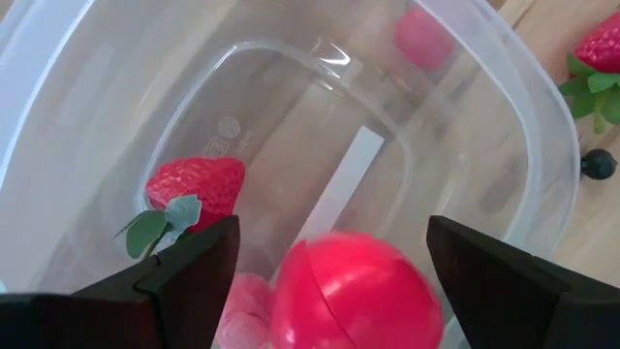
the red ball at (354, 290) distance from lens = 9 cm
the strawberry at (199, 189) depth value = 10 cm
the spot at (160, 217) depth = 10 cm
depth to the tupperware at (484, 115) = 15 cm
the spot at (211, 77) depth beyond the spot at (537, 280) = 7 cm
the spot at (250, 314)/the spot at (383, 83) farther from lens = the spot at (383, 83)
